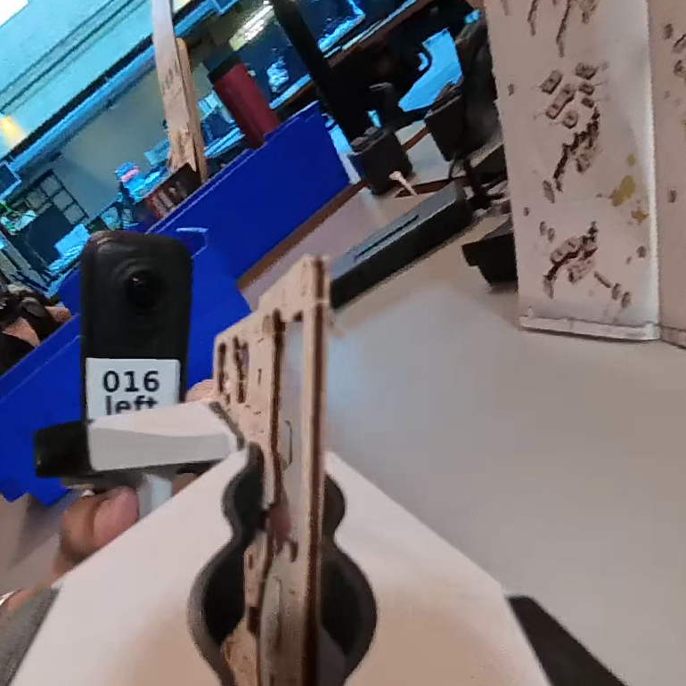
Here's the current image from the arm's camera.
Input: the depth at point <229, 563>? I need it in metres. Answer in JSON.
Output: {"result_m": 0.096}
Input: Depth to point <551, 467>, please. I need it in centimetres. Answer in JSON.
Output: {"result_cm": 27.1}
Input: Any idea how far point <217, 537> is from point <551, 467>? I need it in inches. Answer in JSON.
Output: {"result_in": 7.8}
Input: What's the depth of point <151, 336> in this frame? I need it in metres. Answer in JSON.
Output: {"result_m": 0.304}
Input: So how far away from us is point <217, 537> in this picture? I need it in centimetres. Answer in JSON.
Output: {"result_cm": 9.9}
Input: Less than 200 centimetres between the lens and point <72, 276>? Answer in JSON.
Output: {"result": true}
